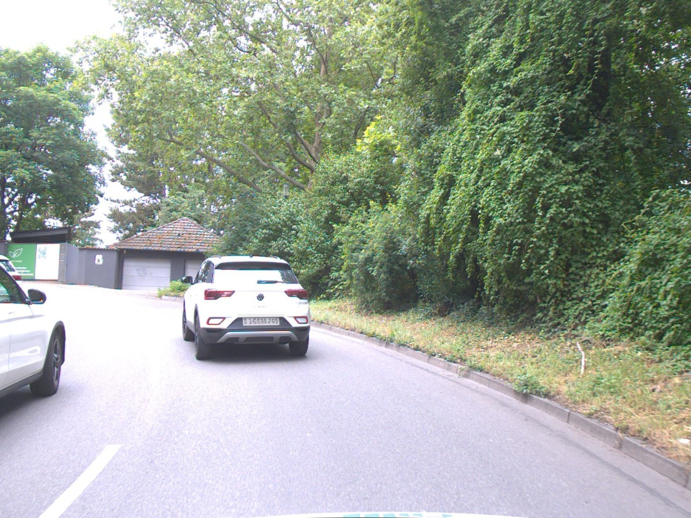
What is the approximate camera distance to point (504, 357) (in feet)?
30.4

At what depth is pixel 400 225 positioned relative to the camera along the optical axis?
45.1 ft

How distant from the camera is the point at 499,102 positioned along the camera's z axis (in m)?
11.0

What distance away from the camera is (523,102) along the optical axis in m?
10.8

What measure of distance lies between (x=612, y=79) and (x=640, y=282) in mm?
5228

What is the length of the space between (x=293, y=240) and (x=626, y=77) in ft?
38.5

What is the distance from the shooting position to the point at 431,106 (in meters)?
13.4

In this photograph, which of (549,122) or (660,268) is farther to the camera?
(549,122)

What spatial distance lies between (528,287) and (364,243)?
8.98 m

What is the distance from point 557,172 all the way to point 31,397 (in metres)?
7.44

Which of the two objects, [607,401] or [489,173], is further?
[489,173]

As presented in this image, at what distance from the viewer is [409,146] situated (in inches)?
580

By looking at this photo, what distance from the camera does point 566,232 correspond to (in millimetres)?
10219

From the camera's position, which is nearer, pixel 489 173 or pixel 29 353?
pixel 29 353

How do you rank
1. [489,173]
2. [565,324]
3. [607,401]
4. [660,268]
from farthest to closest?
[489,173] > [565,324] > [660,268] > [607,401]

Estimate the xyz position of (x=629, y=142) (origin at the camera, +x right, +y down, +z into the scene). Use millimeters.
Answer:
(4184, -1640, 10159)

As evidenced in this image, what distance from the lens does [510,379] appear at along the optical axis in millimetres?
8246

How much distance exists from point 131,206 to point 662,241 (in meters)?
45.5

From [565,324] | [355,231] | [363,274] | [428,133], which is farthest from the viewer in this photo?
[355,231]

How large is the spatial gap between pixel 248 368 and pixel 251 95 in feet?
46.8

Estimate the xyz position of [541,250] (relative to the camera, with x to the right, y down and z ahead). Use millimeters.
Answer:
(2913, -119, 10290)

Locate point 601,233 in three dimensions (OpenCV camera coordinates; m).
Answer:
(4.07, -0.38, 11.01)

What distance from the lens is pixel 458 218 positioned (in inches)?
462
